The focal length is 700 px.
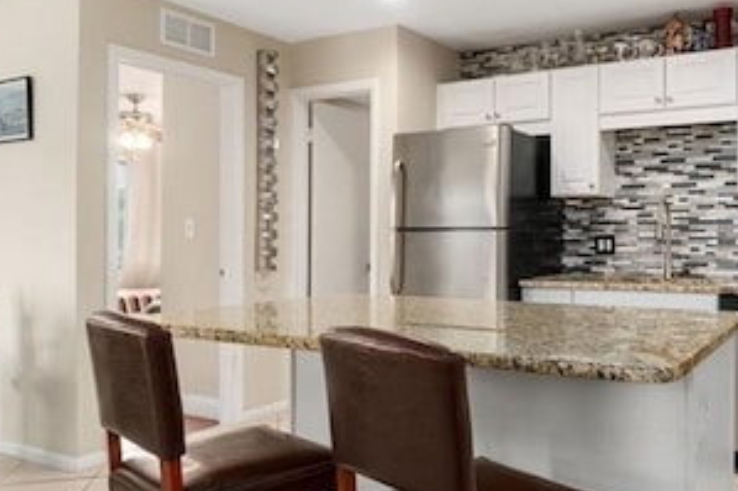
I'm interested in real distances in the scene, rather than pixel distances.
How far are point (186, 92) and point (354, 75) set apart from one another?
1260 mm

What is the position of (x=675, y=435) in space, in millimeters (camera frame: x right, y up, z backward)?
(678, -422, -1468)

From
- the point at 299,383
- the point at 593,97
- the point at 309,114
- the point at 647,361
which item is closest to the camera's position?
the point at 647,361

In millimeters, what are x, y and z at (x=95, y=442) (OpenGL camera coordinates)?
(-1278, -954, -3835)

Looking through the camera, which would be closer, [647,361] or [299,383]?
[647,361]

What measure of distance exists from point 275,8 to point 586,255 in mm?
2308

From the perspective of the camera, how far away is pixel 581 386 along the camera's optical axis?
1.61 meters

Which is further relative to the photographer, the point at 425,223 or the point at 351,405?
the point at 425,223

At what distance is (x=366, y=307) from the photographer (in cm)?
233

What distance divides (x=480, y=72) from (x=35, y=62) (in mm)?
2514

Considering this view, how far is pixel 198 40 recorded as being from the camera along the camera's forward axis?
4.24 meters

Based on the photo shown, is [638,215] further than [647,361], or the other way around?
[638,215]

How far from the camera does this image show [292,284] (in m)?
4.72

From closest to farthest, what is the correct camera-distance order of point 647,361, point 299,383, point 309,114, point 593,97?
point 647,361 < point 299,383 < point 593,97 < point 309,114

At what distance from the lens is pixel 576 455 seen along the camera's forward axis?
163 cm

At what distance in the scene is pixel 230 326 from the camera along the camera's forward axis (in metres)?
1.93

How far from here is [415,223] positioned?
404 centimetres

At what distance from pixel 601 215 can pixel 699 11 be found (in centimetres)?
131

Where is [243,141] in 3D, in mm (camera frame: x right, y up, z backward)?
(-718, 638, -4505)

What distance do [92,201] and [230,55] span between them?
1.22m

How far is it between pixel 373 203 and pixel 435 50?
1.09 meters

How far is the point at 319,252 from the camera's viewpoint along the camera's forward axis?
15.8ft

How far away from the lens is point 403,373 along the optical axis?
3.93 ft
